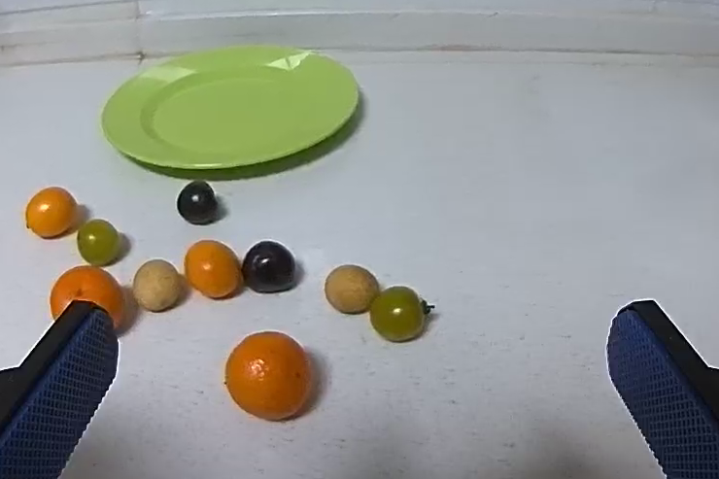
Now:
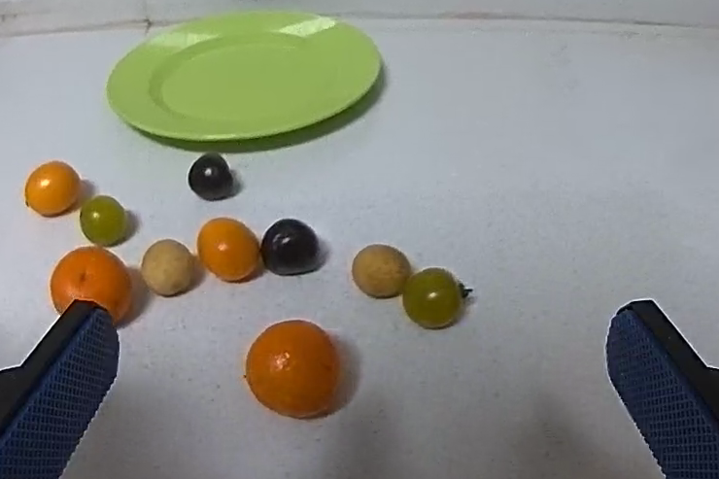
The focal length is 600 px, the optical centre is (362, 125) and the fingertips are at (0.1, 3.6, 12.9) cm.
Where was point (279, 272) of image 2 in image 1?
[258, 290]
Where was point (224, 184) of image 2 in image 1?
[210, 209]
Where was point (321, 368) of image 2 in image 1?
[292, 375]
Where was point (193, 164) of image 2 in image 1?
[182, 191]
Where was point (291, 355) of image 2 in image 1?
[264, 362]
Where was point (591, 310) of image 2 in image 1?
[546, 326]
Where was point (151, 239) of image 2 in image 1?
[141, 260]
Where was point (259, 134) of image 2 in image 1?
[244, 163]
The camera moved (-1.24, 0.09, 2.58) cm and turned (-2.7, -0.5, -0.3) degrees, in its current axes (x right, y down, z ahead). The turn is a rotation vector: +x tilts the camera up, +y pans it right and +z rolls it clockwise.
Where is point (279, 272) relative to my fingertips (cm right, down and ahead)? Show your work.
In image 1: (258, 290)
Lens distortion: too large to triangulate
Depth by eye ≈ 29.8 cm
Right of the camera ≈ -4.2 cm
Down from the camera ≈ 7.5 cm
From the fingertips = (right, down, depth) - fingertips = (-4.2, 7.5, 29.8) - (0.1, 3.6, 12.9) = (-4.3, 3.9, 16.9) cm
If I closed now, would that point be between the fingertips? no
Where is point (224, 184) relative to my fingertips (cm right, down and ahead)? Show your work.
In image 1: (210, 209)
Lens distortion: small
Without the rotation = (210, 209) rotated by (2.7, 0.5, 0.3) degrees = (216, 179)
Disparity in x = 216 - 224 = -8 px, too small to triangulate
Depth by eye ≈ 34.8 cm
Right of the camera = (x - centre x) * depth / focal length = (224 - 362) * 34.8 / 600 = -8.0 cm
Down from the camera = (y - centre y) * depth / focal length = (184 - 125) * 34.8 / 600 = 3.4 cm
From the fingertips = (right, down, depth) - fingertips = (-8.0, 3.4, 34.8) - (0.1, 3.6, 12.9) = (-8.1, -0.2, 21.9) cm
If I closed now, would that point be between the fingertips? no
